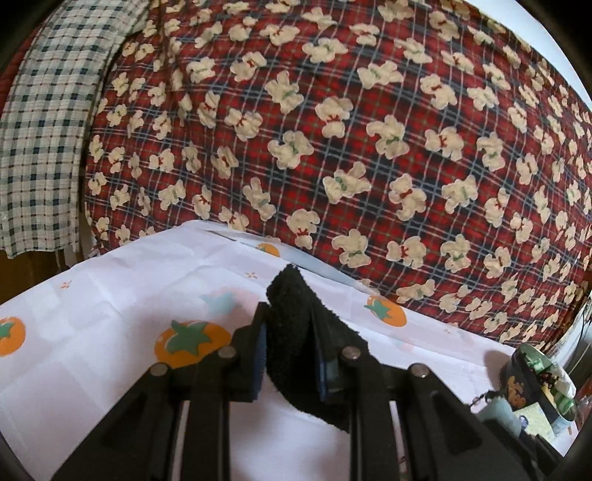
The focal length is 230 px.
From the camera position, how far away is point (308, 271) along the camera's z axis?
1.389 feet

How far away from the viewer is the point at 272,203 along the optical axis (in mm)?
406

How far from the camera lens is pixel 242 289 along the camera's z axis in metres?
0.312

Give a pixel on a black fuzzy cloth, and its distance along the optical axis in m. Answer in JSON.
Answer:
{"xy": [292, 326], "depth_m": 0.102}

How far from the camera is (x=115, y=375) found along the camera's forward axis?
12.4 centimetres

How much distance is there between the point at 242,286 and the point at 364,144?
0.290m

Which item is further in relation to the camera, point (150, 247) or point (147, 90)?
point (147, 90)

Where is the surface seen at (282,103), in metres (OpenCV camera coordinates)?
(-0.011, -0.257, 0.325)

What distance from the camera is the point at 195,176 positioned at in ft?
1.513

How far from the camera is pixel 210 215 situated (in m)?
0.485

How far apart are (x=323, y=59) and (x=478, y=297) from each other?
1.813 feet

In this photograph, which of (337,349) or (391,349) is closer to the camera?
(337,349)

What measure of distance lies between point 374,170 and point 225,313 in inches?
11.95

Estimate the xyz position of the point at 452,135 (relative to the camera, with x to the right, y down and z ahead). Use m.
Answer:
(0.273, -0.197, 0.266)

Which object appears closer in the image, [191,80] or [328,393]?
[328,393]

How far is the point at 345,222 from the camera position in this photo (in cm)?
37.3

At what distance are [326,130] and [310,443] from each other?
40.0 cm

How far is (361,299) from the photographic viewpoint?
39.4cm
